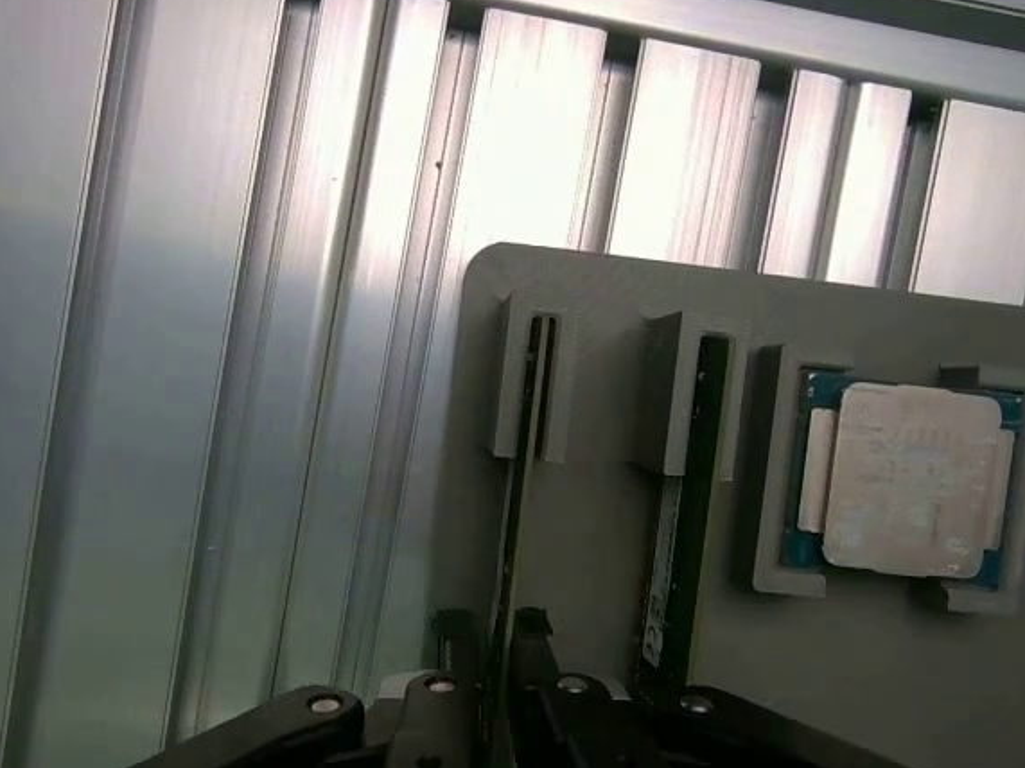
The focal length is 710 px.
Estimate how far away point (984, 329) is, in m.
0.173
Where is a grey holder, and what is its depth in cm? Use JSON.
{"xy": [596, 440], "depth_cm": 16.9}
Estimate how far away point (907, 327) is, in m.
0.172
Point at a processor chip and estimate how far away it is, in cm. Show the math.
Pixel: (911, 478)
Edge pixels: (906, 574), (930, 387)
Apparent size = √((930 - 906)² + (574 - 387)²) = 189 px
Physical size ≈ 4.3 cm
Depth = focal length × physical size / apparent size = 710 × 4.3 / 189 = 16.2 cm
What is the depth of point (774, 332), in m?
0.170
